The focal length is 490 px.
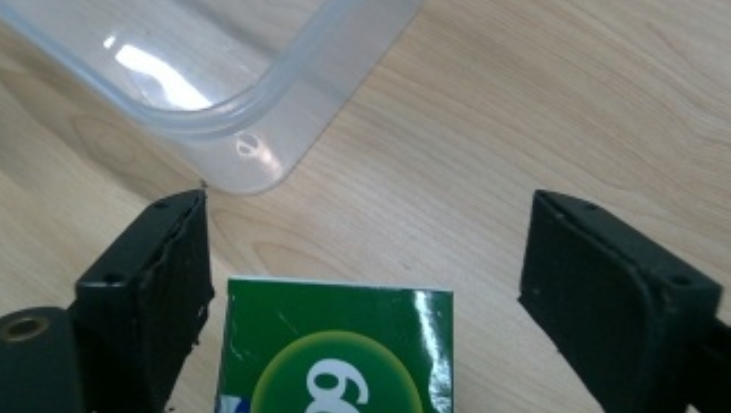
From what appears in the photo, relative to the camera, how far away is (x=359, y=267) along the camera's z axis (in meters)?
0.243

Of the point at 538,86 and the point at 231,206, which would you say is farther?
the point at 538,86

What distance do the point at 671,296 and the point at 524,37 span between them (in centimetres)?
24.2

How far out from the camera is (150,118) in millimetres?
149

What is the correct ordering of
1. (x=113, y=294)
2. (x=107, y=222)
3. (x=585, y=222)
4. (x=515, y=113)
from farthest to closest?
(x=515, y=113) > (x=107, y=222) > (x=585, y=222) > (x=113, y=294)

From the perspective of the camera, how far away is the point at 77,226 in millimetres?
240

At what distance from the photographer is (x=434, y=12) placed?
28.2 cm

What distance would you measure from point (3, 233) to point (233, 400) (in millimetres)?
174

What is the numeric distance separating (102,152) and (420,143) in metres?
0.170

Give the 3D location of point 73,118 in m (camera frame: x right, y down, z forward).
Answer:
(-0.161, -0.048, 0.254)

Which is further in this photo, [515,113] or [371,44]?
[515,113]

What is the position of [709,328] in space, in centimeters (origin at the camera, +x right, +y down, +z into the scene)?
(4.6, 1.6, 7.0)

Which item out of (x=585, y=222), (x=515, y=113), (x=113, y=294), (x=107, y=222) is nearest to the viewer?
(x=113, y=294)

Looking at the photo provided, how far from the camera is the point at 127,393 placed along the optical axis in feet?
0.226

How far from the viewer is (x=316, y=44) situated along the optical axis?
0.168 meters

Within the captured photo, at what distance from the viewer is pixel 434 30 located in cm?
27.9

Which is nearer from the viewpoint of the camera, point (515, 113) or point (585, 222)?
point (585, 222)

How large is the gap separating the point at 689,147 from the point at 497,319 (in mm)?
137

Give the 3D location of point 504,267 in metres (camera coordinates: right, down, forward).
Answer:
(0.067, 0.029, 0.247)

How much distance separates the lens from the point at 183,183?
9.80 inches

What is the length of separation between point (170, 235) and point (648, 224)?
0.808ft

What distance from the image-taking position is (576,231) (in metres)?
0.085

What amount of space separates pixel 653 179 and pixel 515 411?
0.136 metres
